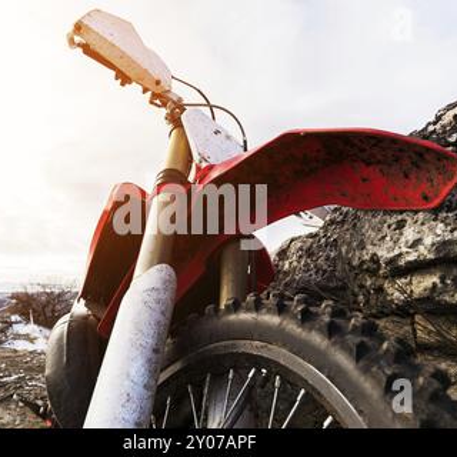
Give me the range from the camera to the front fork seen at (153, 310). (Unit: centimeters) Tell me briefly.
Approximately 95.0 cm.
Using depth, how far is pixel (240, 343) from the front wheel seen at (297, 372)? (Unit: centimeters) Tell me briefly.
Just about 13.6 cm.
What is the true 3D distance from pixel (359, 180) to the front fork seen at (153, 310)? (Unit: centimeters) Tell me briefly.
About 48.8 cm, straight-line.
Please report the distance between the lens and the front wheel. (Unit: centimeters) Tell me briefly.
About 79.3 cm from the camera.
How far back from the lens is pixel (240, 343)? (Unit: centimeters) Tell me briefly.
Approximately 89.7 cm.
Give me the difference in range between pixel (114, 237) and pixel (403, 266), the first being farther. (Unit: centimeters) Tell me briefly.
Around 25.9 cm deeper.
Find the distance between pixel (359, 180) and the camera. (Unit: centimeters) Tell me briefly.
Around 94.2 cm.
